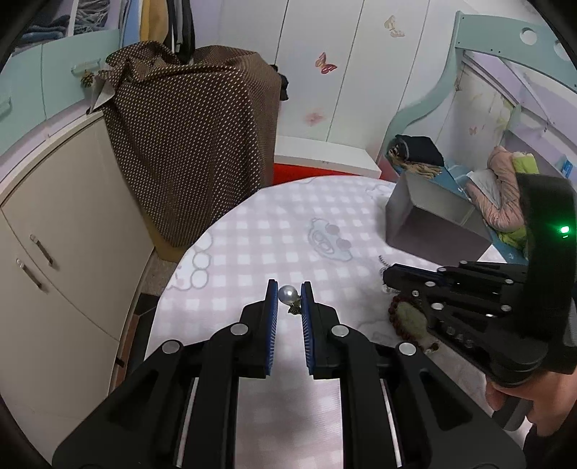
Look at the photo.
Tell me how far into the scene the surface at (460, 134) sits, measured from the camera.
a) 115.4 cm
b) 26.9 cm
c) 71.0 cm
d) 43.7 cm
a)
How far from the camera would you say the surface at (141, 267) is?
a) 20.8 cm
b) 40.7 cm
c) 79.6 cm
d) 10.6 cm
c)
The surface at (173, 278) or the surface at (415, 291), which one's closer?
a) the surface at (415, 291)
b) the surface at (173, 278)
a)
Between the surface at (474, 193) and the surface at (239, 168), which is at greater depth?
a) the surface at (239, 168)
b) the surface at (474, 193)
b)
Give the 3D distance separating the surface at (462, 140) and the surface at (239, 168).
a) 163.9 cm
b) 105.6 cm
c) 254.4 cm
a)
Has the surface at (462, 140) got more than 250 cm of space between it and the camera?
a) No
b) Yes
a)
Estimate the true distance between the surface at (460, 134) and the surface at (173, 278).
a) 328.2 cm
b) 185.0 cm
b)
